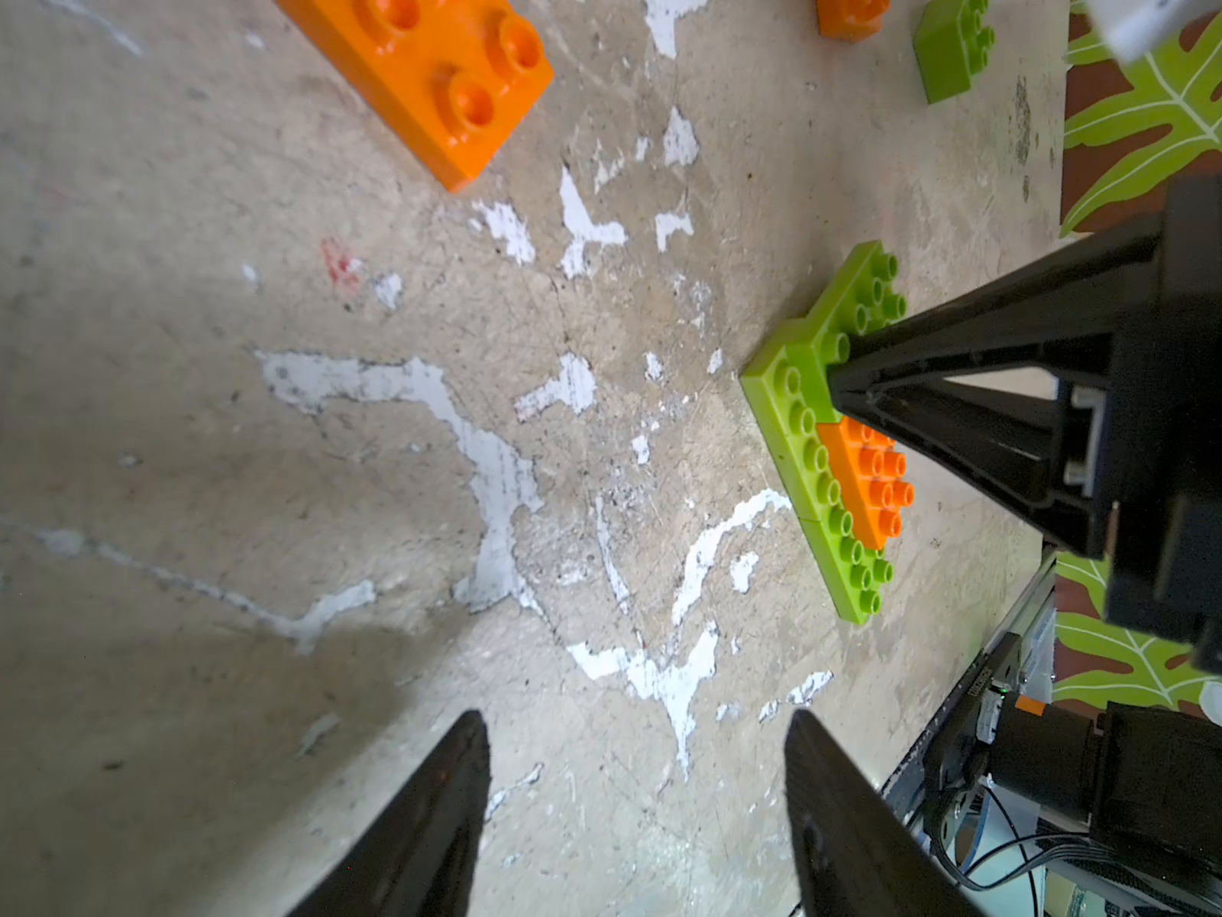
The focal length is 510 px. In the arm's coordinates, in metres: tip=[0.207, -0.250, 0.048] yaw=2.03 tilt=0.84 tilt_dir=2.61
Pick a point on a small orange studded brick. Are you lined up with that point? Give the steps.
Small orange studded brick: at (871, 484)
Spot straight below the gripper: (532, 669)
Error right in the picture ≈ 0.140 m
Error up in the picture ≈ 0.032 m
Picture right, in the arm's axes = (cos(yaw), sin(yaw)) = (cos(2.03), sin(2.03)) = (-0.443, 0.896)
Picture up, in the arm's axes = (-sin(yaw), cos(yaw)) = (-0.896, -0.443)
Move = error right × picture right + error up × picture up = 0.140 × (-0.443, 0.896) + 0.032 × (-0.896, -0.443) = (-0.091, 0.111) m
Target = tip + move = (0.207, -0.250) + (-0.091, 0.111) = (0.116, -0.139) m
Distance to move = √((-0.091)² + 0.111²) = 0.144 m
Lined up (within 0.02 m)? 0.144 ≥ 0.02, so no
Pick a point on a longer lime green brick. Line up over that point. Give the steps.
Longer lime green brick: at (859, 579)
Spot straight below the gripper: (532, 669)
Error right in the picture ≈ 0.144 m
Error up in the picture ≈ -0.005 m, ignoring height (the point only appears above the landing spot because of the viewpoint)
Picture right, in the arm's axes = (cos(yaw), sin(yaw)) = (cos(2.03), sin(2.03)) = (-0.443, 0.896)
Picture up, in the arm's axes = (-sin(yaw), cos(yaw)) = (-0.896, -0.443)
Move = error right × picture right + error up × picture up = 0.144 × (-0.443, 0.896) + (-0.005) × (-0.896, -0.443) = (-0.059, 0.131) m
Target = tip + move = (0.207, -0.250) + (-0.059, 0.131) = (0.148, -0.119) m
Distance to move = √((-0.059)² + 0.131²) = 0.144 m
Lined up already (within 0.02 m)? 0.144 ≥ 0.02, so no
